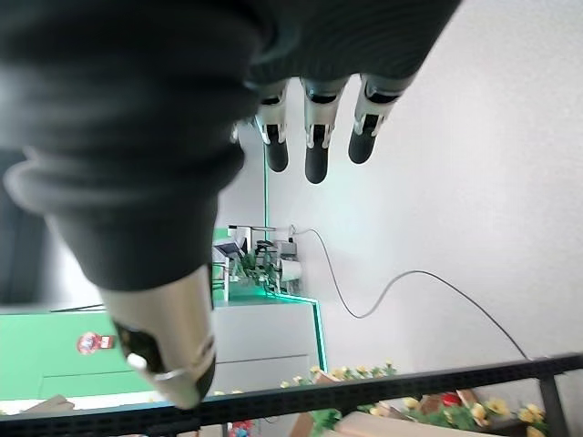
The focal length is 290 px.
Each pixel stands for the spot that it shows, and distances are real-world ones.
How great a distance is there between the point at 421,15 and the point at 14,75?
3.07 inches

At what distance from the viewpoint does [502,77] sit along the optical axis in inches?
31.06

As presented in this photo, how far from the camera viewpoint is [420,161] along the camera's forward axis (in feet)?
3.640

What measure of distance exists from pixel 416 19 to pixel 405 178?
124.6cm

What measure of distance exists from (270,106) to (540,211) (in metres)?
0.837

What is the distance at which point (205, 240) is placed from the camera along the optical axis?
0.214 ft

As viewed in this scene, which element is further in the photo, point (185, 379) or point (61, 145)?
point (185, 379)

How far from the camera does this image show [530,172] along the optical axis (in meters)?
0.714

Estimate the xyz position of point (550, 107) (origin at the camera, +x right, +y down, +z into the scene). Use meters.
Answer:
(0.642, -0.293, 0.671)

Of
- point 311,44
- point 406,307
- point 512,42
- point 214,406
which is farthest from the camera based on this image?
point 406,307

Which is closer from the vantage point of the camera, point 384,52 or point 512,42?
point 384,52

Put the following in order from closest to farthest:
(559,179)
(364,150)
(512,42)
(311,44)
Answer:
(311,44), (364,150), (559,179), (512,42)

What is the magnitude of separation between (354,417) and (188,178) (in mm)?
482

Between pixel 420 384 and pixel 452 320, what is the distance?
1.866 feet

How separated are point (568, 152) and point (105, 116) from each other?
909 mm

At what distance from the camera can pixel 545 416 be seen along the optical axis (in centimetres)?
53.7

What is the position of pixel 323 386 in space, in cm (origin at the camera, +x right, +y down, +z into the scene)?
(7.0, 23.5, 44.0)

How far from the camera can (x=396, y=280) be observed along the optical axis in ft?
4.029

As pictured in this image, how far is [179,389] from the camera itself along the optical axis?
0.080 m

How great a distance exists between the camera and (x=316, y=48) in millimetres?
68

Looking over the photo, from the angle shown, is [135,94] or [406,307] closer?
[135,94]

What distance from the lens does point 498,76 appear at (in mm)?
801

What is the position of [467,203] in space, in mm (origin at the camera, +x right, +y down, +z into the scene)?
(586, -89, 891)
